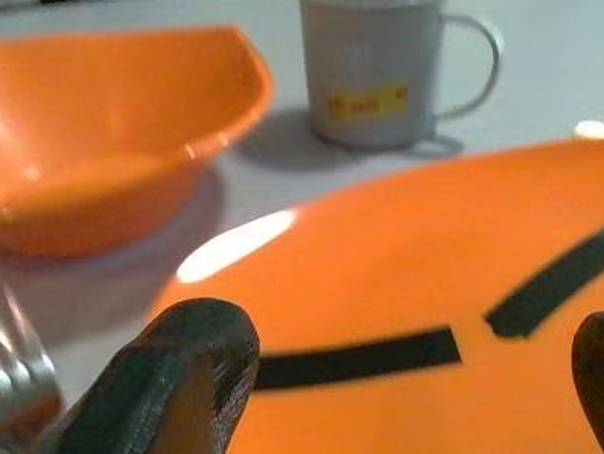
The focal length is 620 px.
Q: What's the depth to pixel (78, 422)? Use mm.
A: 65 millimeters
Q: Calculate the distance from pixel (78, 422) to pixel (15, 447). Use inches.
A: 5.8 inches
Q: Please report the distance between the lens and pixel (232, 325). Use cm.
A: 9.2 centimeters
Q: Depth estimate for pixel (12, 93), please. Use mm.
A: 335 millimeters
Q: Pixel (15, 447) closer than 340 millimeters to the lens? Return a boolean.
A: True
